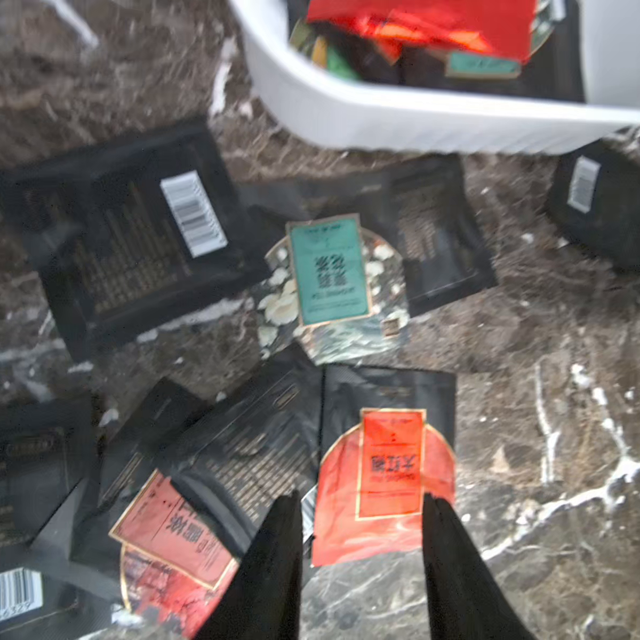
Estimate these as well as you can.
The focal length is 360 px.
> If this image were a map with north pointing up, which of the red sachet located at x=485, y=28 or the barcoded black sachet located at x=126, y=216 would lie further north? Answer in JSON.
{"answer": "the red sachet"}
> If the small black sachet located at x=602, y=196 were moved to the opposite side of the gripper, would it then be to the left of the gripper from the camera's view? Answer in JSON.
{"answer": "yes"}
> If the barcoded black sachet located at x=126, y=216 tows the red sachet located at x=485, y=28 behind it, which way is the pair heading in the image, right or left? Answer in JSON.
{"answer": "left"}
> If the robot exchanged the positions of the barcoded black sachet located at x=126, y=216 and the small black sachet located at x=602, y=196, would the small black sachet located at x=602, y=196 appear on the left or right of the barcoded black sachet located at x=126, y=216? Answer in JSON.
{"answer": "left"}
> Dragging both straight at the camera, does the barcoded black sachet located at x=126, y=216 reach it after the small black sachet located at x=602, y=196? Answer in JSON.
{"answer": "no"}
